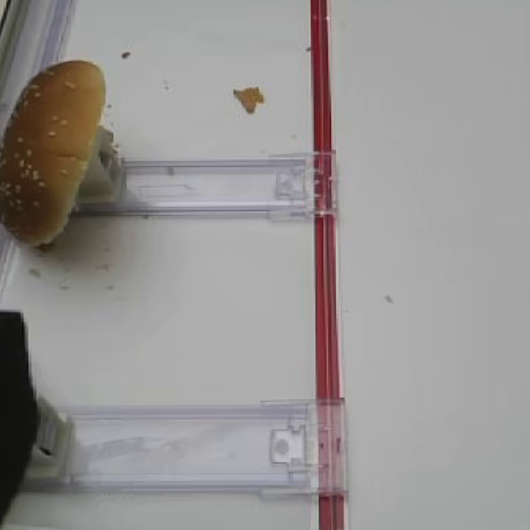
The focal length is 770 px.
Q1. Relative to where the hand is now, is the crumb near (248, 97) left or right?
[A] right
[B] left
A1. B

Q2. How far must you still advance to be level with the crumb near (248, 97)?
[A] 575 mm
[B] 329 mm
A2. B

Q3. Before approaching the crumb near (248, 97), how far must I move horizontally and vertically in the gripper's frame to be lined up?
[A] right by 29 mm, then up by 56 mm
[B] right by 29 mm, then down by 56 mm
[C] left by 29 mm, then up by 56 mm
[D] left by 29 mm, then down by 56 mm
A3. D

